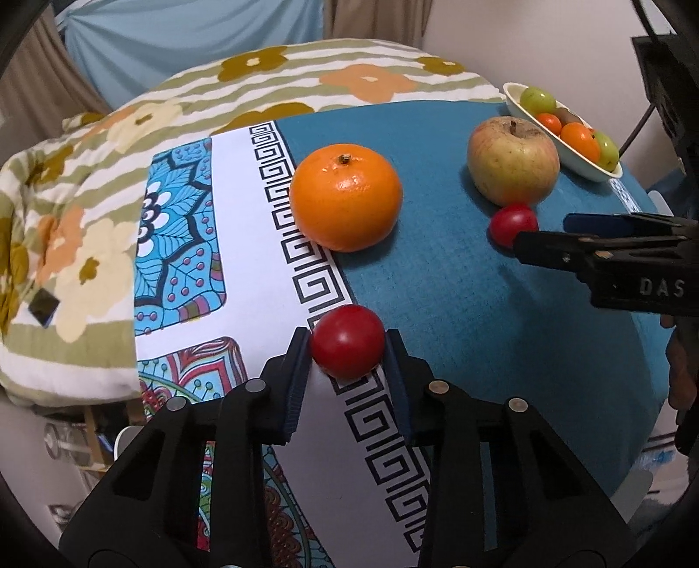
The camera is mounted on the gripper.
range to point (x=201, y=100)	25 inches.
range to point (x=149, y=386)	4 inches.
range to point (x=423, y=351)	5 inches.
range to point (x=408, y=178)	7 inches.
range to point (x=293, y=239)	6 inches.
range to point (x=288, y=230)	6 inches.
